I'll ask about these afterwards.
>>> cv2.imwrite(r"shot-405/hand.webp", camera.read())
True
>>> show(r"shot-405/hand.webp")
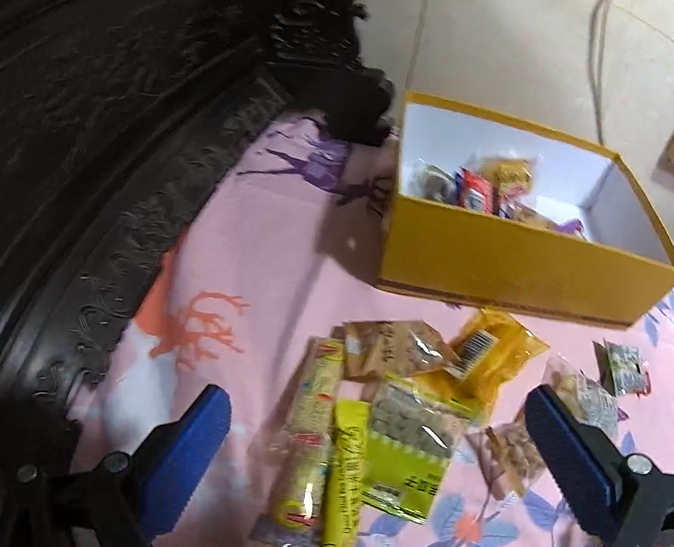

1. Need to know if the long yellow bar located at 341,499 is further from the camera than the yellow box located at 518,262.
no
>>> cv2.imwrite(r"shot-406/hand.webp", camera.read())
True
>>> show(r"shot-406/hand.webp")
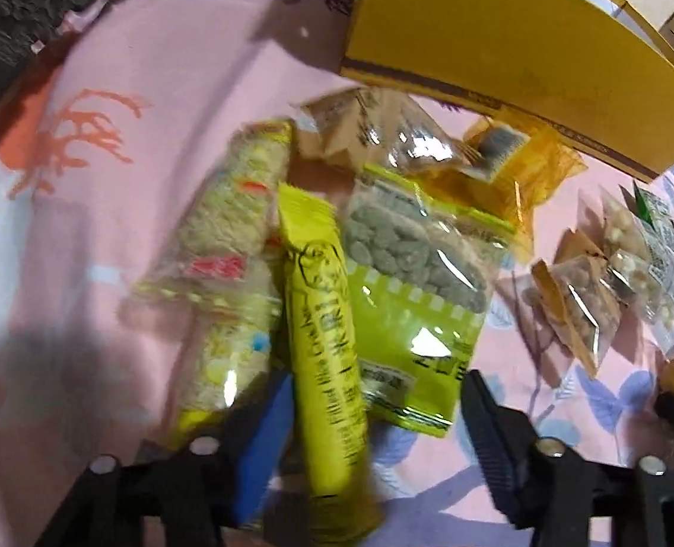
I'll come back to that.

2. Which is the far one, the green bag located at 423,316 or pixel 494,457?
the green bag located at 423,316
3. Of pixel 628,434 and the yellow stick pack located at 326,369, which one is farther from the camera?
pixel 628,434
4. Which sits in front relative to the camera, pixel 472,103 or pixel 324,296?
pixel 324,296
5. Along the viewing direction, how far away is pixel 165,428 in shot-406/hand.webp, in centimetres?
around 11.8 centimeters
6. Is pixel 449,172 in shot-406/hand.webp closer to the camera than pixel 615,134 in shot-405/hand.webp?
yes
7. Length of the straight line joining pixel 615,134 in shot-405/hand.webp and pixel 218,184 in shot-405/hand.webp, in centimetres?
around 61.3 centimeters
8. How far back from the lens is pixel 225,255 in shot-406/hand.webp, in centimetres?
around 11.7 centimeters
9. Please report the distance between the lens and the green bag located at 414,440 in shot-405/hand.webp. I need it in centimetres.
around 25.3 centimeters
